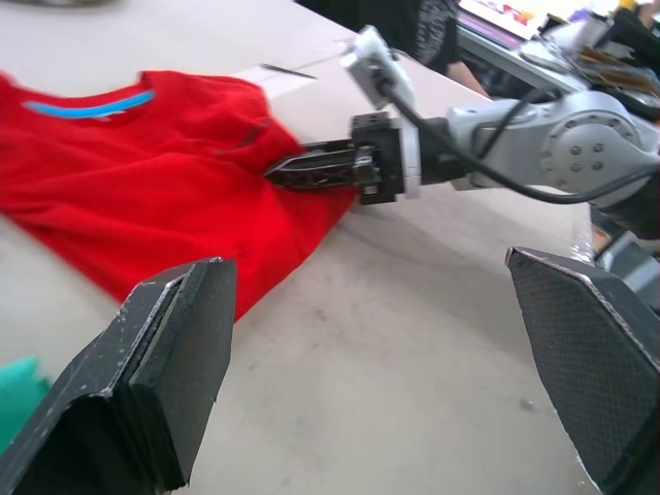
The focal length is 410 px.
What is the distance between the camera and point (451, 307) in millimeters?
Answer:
260
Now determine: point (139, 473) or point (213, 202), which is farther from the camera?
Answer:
point (213, 202)
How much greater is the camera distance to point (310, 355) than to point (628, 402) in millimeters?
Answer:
144
